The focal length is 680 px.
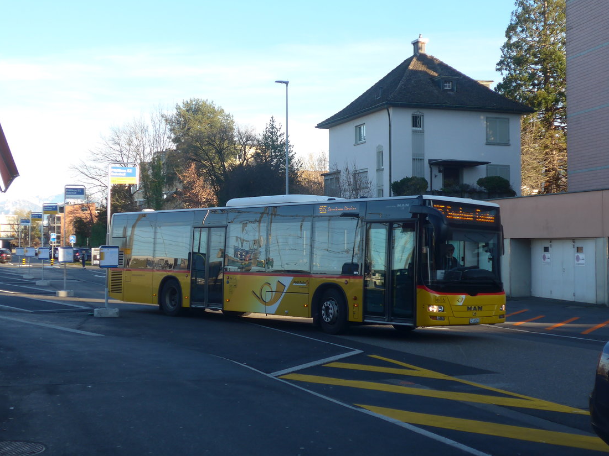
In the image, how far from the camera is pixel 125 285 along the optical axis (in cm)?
2156

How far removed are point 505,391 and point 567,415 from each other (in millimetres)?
1505

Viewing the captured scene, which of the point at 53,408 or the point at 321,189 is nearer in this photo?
the point at 53,408

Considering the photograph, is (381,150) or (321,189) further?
(321,189)

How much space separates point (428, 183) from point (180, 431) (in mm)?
37695

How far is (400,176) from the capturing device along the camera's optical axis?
138 feet

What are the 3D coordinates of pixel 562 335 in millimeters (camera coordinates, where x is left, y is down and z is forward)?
(-6396, 2673, 16826)

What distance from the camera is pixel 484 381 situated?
10.2m

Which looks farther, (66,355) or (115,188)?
(115,188)

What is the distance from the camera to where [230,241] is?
18655 mm

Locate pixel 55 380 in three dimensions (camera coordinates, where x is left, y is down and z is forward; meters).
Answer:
(3.35, 2.05, 9.23)

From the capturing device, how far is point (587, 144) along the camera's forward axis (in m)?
32.0

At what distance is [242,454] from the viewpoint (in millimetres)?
6075

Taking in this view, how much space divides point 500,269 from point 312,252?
4.37 metres

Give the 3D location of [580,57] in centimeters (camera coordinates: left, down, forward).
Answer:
(-1311, -813, 3219)

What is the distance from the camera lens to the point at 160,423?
7.09 m

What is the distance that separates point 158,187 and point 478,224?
4893 centimetres

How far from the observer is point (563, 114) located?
49490 mm

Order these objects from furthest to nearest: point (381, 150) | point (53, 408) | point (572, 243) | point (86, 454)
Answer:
point (381, 150) > point (572, 243) > point (53, 408) > point (86, 454)

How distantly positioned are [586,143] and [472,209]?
64.6 ft

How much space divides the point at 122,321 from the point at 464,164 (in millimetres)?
30124

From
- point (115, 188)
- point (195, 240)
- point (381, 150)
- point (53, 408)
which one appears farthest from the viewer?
point (115, 188)

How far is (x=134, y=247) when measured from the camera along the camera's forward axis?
2143 centimetres
